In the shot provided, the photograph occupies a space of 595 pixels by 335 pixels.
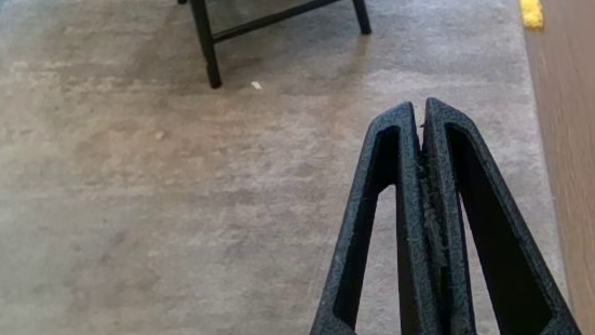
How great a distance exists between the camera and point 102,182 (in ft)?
5.16

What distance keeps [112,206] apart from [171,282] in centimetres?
25.1

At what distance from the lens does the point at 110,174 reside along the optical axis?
1.58m

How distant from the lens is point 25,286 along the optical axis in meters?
1.43

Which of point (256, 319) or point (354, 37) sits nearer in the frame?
point (256, 319)

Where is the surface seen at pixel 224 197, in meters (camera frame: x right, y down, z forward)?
(-0.150, 0.064, 1.483)

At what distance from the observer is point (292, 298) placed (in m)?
1.31

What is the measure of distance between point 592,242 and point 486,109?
14.31 inches

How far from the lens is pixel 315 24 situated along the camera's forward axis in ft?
5.90

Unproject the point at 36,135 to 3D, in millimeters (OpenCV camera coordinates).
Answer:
(-608, -73, 1700)

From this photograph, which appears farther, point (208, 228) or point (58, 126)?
point (58, 126)

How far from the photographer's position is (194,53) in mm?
1801

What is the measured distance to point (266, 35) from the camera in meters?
1.80

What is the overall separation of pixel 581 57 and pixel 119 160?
1.08 metres

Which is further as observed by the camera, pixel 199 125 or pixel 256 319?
pixel 199 125

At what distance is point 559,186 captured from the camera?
1.36 meters

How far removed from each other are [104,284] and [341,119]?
603 millimetres

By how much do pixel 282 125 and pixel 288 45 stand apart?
0.896 feet

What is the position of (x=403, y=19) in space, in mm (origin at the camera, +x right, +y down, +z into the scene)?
(269, -371, 1759)

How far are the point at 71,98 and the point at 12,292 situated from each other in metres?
0.54

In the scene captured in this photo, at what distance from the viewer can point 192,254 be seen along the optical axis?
140.4cm
